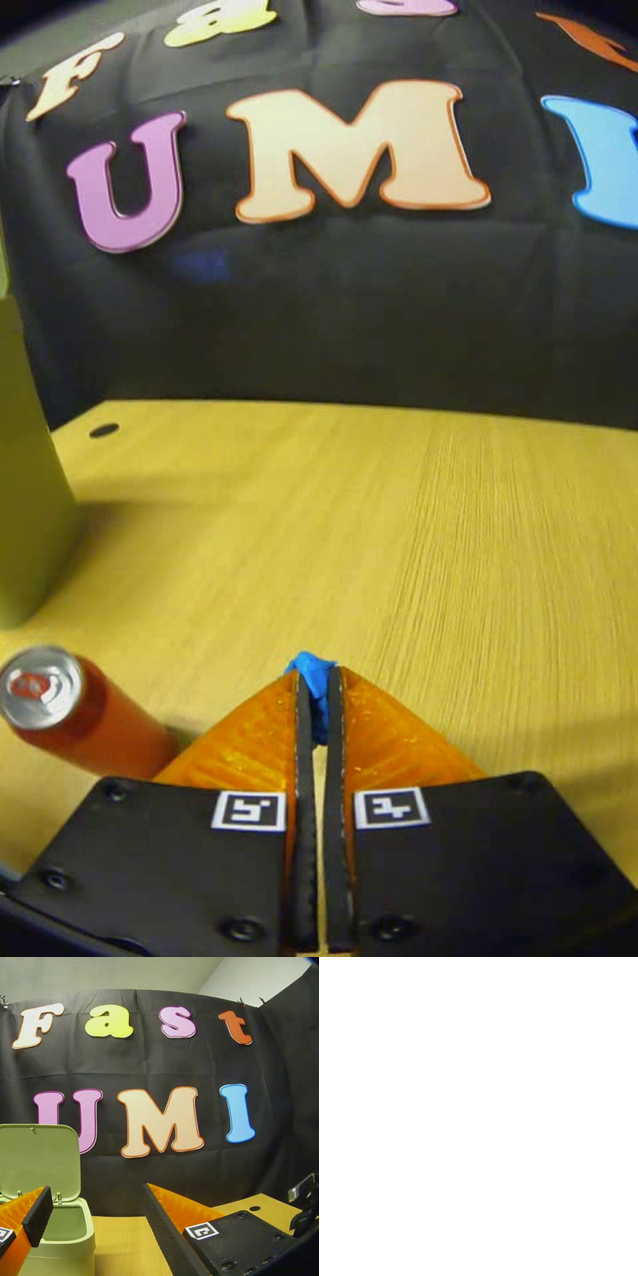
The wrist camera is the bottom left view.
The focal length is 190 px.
* **depth reading for the spot at column 220, row 1038:** 85.5 centimeters.
* **spatial distance the spot at column 143, row 1044 to the spot at column 73, row 1125:** 51.0 centimeters.
* **point-to-point distance the spot at column 238, row 1118–the spot at column 26, row 1237:** 86.5 centimeters.
* **the spot at column 67, row 1175-the spot at column 238, row 1118 closer to camera:** The spot at column 67, row 1175.
* **which farther the spot at column 26, row 1237 vs the spot at column 73, row 1125:** The spot at column 73, row 1125.
* **depth reading for the spot at column 100, row 992:** 77.1 centimeters.
* **the spot at column 143, row 1044 z-depth:** 78.4 centimeters.
